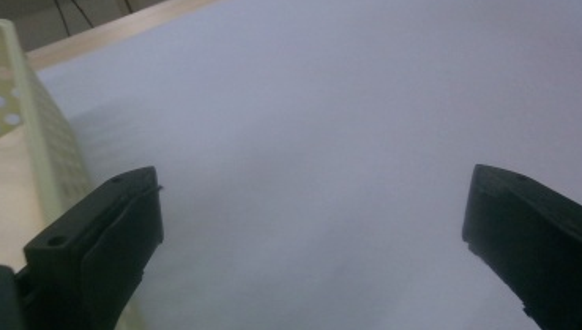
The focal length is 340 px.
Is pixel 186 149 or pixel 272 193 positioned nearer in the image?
pixel 272 193

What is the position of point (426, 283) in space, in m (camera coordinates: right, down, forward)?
(0.066, 0.058, 0.170)

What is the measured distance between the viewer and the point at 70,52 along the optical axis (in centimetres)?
37.1

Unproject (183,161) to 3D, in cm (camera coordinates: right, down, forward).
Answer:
(-7.3, -0.2, 23.1)

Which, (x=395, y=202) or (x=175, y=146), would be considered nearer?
(x=395, y=202)

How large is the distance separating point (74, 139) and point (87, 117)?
3.0 centimetres

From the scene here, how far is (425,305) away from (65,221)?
0.508 feet

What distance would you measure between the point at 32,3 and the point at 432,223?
1376 mm

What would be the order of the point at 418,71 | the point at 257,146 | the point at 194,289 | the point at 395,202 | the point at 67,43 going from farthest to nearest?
the point at 67,43, the point at 418,71, the point at 257,146, the point at 395,202, the point at 194,289

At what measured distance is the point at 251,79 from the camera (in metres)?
0.284

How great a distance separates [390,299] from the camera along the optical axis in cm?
16.6

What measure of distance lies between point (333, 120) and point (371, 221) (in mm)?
84

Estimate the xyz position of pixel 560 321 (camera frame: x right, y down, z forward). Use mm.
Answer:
(53, 31, 70)

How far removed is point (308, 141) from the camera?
0.773 ft

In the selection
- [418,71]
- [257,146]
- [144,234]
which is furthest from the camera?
[418,71]

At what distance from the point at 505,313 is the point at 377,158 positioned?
0.104 m

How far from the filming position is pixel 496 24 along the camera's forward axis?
314 mm

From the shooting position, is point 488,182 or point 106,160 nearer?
point 488,182

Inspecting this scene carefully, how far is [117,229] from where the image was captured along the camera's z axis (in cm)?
7.0

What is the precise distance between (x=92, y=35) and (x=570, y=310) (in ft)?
1.563

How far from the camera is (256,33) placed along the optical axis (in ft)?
1.082

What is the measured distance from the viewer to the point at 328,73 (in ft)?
0.926

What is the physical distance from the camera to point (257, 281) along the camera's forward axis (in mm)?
175
